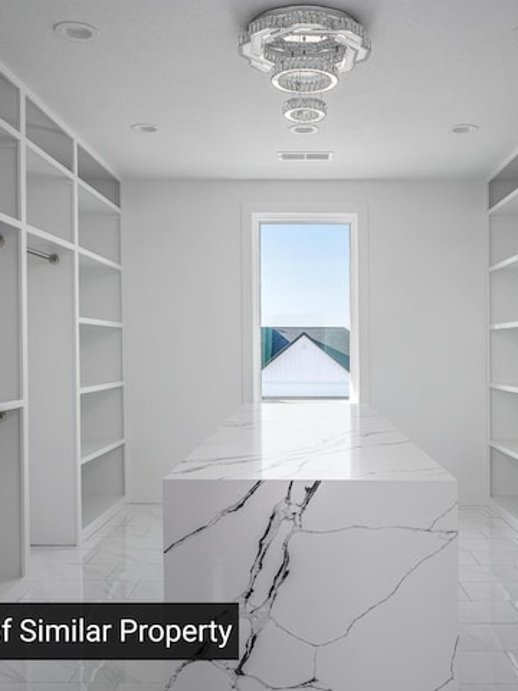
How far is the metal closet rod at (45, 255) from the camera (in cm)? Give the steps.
Edge pixels: (27, 252), (60, 259)
Real size ≈ 20.1 cm
Apparent size = sqrt((60 - 27)^2 + (259 - 252)^2) = 34 px
Focal length ≈ 690 px
Distance = focal length * real size / apparent size = 690 * 20.1 / 34 = 407.9 cm
